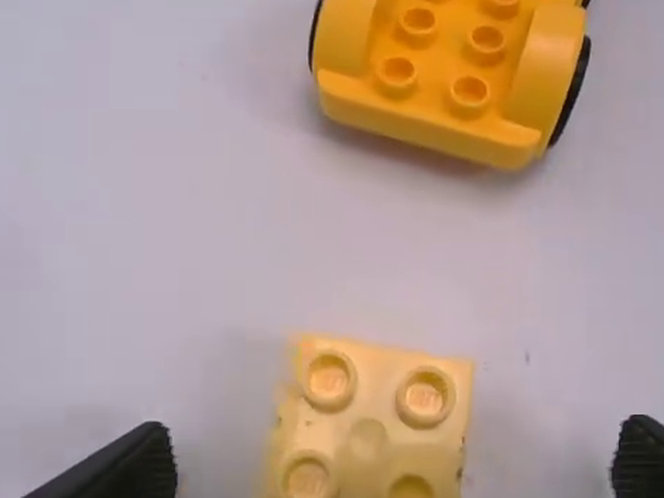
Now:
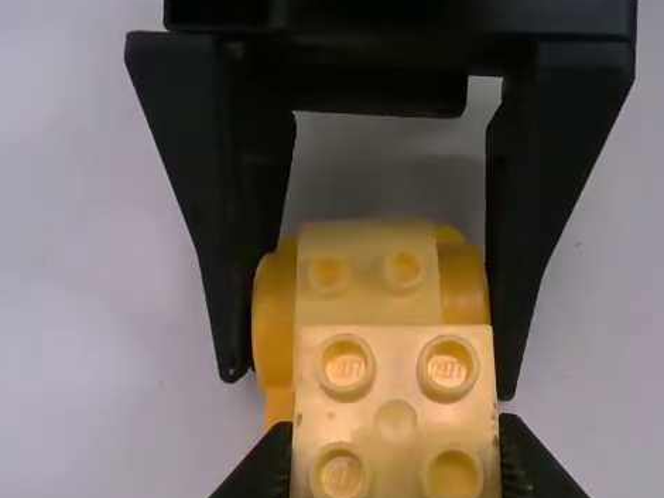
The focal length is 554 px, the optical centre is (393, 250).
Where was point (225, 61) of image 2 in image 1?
moved
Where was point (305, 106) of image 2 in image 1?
out of view
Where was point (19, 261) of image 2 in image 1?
out of view
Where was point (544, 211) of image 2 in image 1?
moved
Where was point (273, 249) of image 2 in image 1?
moved
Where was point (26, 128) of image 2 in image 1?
out of view
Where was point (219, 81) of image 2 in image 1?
out of view
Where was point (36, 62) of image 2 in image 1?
out of view
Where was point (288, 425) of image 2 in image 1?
on the gripper
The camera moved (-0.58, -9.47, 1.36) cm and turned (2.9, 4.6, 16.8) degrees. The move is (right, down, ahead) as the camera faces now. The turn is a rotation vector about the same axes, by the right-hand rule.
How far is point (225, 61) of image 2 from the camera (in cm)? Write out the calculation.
Same point in image 1: it moved, so can't triangulate
Depth ~ 10.2 cm
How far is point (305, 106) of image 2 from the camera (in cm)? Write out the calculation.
Same point in image 1: out of view, so can't triangulate
Depth ~ 14.4 cm
